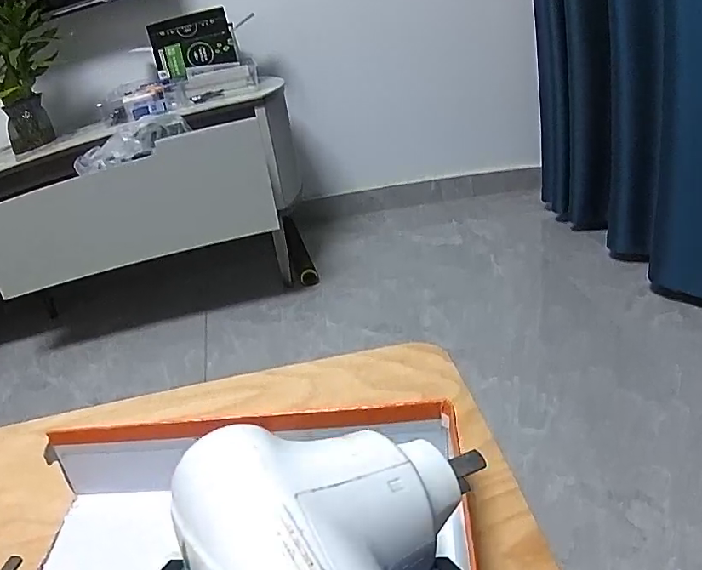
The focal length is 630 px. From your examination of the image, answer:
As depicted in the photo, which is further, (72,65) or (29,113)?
(72,65)

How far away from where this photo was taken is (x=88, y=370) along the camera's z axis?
4.109 ft

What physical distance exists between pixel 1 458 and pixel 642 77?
4.366 feet

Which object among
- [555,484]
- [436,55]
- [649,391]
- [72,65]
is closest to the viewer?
[555,484]

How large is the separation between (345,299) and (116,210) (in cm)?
51.9

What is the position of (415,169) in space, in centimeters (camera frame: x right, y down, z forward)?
(18.4, -33.2, 179.1)

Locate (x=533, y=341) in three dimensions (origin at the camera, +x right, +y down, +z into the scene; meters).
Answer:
(0.339, 0.096, 1.148)

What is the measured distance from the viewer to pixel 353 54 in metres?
1.607

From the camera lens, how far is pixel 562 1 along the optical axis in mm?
1389

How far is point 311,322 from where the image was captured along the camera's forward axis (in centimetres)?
130.6

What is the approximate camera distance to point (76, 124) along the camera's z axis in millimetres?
1504

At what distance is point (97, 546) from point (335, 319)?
1.004 metres

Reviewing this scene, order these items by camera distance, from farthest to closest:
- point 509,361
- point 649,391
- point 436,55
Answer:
1. point 436,55
2. point 509,361
3. point 649,391

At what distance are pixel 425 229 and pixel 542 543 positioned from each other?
1424 millimetres

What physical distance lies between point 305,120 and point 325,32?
9.82 inches

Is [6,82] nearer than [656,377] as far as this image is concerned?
No

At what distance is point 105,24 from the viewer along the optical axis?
1452 mm

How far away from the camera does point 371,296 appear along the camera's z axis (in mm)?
1376

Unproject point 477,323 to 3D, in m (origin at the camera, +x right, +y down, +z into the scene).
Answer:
(0.248, 0.071, 1.232)

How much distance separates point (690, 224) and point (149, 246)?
1.089 m

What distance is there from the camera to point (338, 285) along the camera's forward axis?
143.8 centimetres

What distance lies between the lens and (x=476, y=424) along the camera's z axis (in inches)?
14.27

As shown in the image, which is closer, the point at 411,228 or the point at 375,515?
the point at 375,515
